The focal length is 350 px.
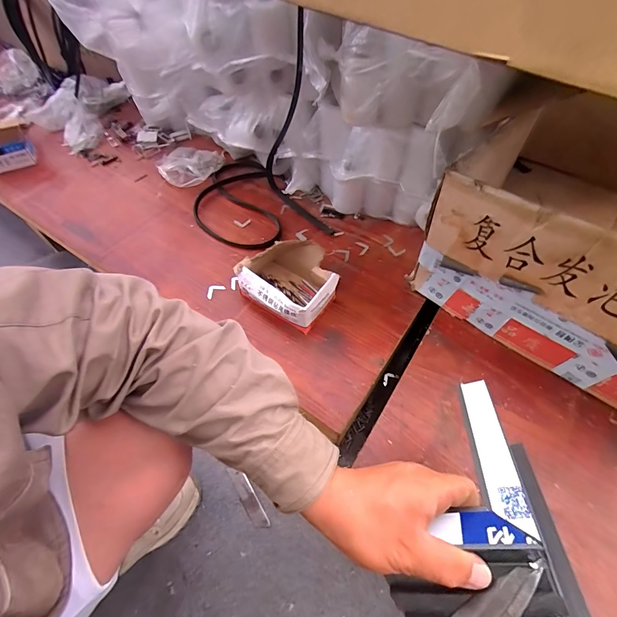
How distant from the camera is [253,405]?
0.290m

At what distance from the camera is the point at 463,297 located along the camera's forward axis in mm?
609

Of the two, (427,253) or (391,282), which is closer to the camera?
(427,253)

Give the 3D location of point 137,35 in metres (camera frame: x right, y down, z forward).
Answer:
(-0.369, -0.591, 0.768)

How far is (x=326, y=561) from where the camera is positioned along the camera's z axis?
1.919ft

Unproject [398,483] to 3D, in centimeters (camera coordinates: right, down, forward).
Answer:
(6.9, 13.3, 27.1)

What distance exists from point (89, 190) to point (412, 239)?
80.6cm

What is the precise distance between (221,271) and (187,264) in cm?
8.1

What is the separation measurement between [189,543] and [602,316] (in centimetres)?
71.5

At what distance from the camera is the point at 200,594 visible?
56.4cm

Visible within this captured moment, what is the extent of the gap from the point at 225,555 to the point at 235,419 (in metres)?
0.456

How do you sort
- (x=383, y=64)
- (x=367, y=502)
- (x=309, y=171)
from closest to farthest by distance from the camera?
(x=367, y=502)
(x=383, y=64)
(x=309, y=171)

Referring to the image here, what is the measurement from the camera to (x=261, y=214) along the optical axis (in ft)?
2.662

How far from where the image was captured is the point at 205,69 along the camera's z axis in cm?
69.7

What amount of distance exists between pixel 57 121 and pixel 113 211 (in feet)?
1.207

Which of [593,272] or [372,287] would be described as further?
[372,287]

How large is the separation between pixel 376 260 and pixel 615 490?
0.510m

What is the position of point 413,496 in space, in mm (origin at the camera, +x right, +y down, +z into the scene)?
(78, 139, 263)

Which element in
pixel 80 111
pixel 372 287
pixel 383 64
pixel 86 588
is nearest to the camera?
pixel 86 588

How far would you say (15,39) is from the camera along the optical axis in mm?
1117

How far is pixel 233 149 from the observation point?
839 mm

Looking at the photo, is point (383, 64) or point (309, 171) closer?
point (383, 64)

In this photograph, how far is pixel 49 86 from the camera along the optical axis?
105.5 centimetres
